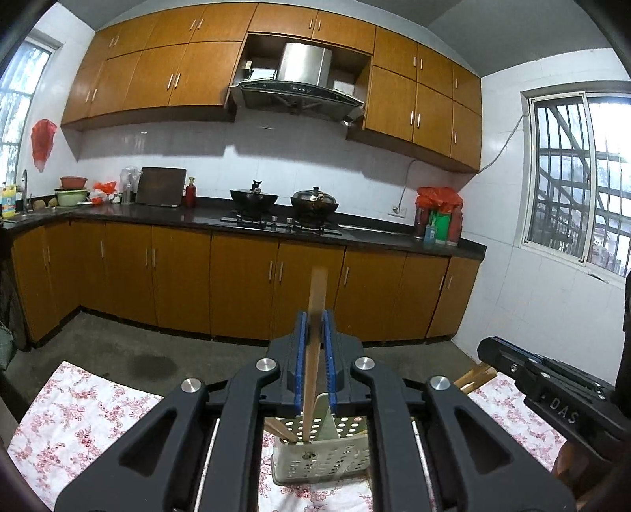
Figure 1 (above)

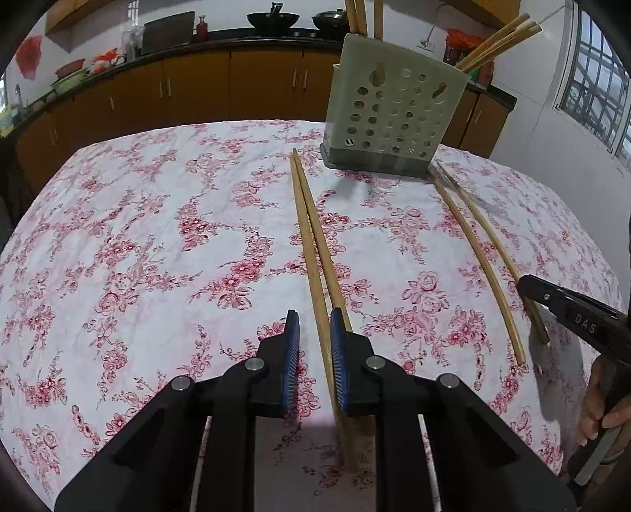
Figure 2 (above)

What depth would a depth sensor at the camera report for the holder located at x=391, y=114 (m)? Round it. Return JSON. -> {"estimate_m": 0.2}
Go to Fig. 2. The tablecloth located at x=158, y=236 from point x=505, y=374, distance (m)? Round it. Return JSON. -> {"estimate_m": 0.3}
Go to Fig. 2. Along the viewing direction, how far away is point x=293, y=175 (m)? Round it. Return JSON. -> {"estimate_m": 0.2}
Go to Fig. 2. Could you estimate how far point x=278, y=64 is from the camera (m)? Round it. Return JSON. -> {"estimate_m": 1.0}
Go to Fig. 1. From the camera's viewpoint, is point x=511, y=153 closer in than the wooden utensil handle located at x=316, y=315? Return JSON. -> {"estimate": false}
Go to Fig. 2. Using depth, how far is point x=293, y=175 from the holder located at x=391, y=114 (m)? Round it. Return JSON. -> {"estimate_m": 0.1}
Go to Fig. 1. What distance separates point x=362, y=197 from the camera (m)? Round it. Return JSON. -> {"estimate_m": 1.9}
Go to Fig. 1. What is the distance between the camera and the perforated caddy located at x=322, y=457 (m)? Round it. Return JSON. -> {"estimate_m": 0.2}
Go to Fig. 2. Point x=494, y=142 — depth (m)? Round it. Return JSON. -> {"estimate_m": 1.4}
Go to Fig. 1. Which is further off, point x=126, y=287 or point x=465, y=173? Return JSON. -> {"estimate": "point x=465, y=173"}
